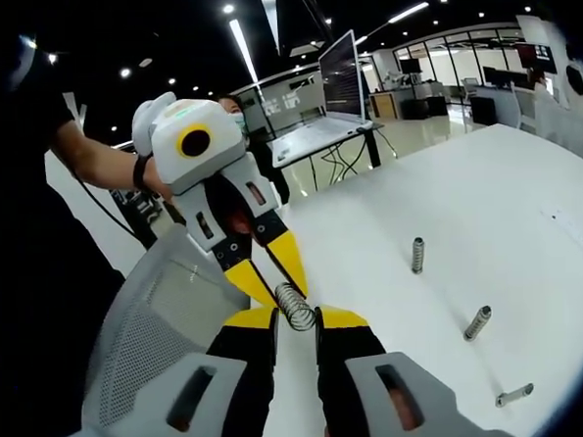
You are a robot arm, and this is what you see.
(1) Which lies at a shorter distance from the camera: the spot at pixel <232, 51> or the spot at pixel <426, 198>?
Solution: The spot at pixel <426, 198>.
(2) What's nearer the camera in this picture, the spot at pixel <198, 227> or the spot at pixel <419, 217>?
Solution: The spot at pixel <198, 227>.
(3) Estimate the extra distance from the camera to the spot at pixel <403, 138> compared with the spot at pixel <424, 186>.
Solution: 2432 millimeters.
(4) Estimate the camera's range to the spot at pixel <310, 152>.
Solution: 466 millimeters.
